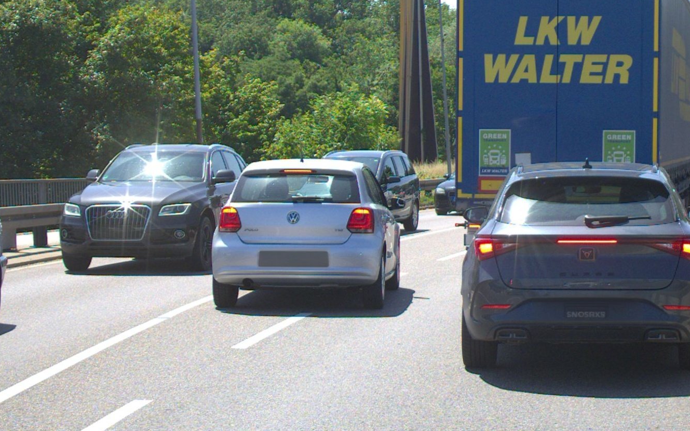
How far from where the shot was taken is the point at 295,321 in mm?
15934

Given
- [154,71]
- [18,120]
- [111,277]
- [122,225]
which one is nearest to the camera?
[111,277]

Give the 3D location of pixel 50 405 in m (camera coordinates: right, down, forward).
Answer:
(-1.76, 1.12, 10.71)

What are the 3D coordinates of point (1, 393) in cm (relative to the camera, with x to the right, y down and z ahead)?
(-212, 109, 1109)

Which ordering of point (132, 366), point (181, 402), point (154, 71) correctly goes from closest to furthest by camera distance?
point (181, 402) → point (132, 366) → point (154, 71)

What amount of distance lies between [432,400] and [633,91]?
11.6 meters

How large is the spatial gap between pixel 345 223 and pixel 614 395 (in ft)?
19.2

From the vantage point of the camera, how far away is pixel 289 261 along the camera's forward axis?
16661 millimetres

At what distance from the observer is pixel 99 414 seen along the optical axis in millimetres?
10399

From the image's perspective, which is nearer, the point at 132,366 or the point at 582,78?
the point at 132,366

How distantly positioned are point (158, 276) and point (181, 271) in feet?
3.57

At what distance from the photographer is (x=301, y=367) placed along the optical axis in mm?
12530

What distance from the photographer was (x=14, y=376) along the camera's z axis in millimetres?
11980

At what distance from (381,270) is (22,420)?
704cm

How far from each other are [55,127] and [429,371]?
3236cm

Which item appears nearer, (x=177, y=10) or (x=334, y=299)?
(x=334, y=299)

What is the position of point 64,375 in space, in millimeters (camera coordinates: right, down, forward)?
(-1897, 1071, 12123)

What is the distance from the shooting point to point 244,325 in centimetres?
1537

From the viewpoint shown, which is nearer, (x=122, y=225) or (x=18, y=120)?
(x=122, y=225)

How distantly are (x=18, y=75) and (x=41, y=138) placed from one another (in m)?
1.58

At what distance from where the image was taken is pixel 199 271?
73.8 feet

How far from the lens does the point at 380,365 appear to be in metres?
12.7

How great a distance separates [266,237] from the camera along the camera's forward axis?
16.8 m
